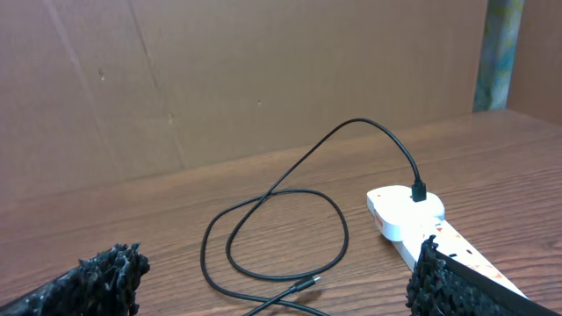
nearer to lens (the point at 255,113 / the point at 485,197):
point at 485,197
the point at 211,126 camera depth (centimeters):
60.7
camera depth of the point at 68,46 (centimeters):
52.7
